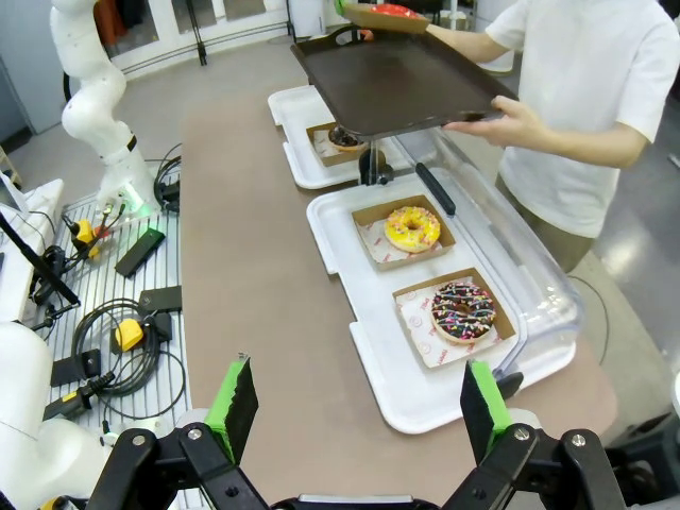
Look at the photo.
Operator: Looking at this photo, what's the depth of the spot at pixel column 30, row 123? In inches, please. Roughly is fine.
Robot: Around 121 inches
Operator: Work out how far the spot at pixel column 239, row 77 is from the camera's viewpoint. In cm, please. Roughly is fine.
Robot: Around 308 centimetres
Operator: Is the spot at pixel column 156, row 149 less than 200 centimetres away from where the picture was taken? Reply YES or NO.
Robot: NO
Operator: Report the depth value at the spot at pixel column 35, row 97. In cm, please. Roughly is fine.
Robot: Around 288 centimetres
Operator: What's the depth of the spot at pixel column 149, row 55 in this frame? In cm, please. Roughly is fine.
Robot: Around 341 centimetres
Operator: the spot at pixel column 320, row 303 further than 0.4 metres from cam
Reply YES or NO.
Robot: YES
